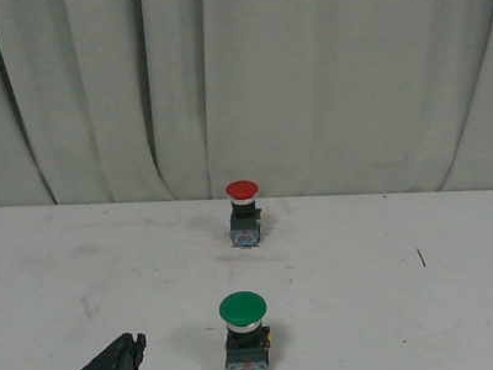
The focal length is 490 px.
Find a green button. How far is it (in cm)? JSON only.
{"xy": [243, 308], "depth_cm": 39.8}
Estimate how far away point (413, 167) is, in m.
0.684
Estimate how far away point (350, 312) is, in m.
0.499
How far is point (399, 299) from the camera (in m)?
0.516
